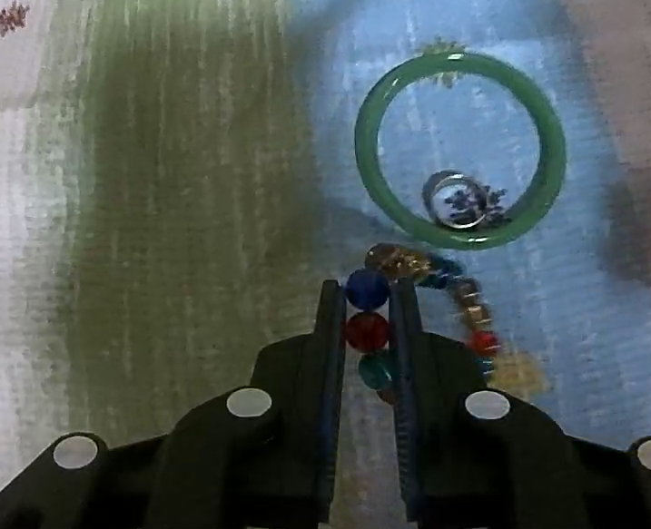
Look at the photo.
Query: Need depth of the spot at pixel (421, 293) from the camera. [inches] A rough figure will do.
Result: Approximately 7 inches.
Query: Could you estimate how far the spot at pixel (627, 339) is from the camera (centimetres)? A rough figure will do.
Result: About 17 centimetres from the camera.
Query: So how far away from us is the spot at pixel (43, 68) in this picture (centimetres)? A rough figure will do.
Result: That's 20 centimetres.
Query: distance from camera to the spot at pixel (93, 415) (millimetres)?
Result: 165 millimetres or so.
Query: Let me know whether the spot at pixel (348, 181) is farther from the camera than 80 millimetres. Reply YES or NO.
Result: YES
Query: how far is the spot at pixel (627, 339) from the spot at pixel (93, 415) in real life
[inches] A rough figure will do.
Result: approx 7 inches
